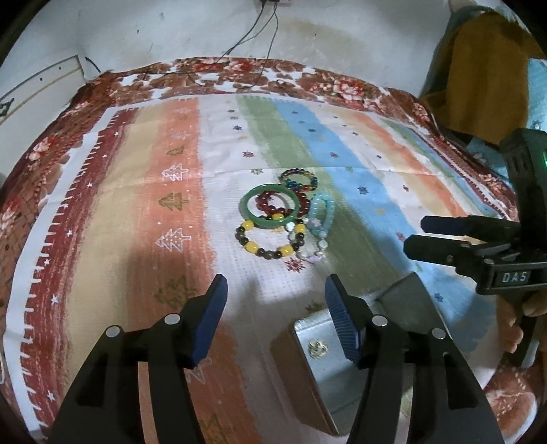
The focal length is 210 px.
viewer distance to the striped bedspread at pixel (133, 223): 0.234 metres.
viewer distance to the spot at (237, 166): 0.350 metres.
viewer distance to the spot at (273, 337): 0.179 metres.
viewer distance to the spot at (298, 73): 0.829 metres.
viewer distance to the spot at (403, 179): 0.442 metres.
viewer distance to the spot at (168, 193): 0.280 metres.
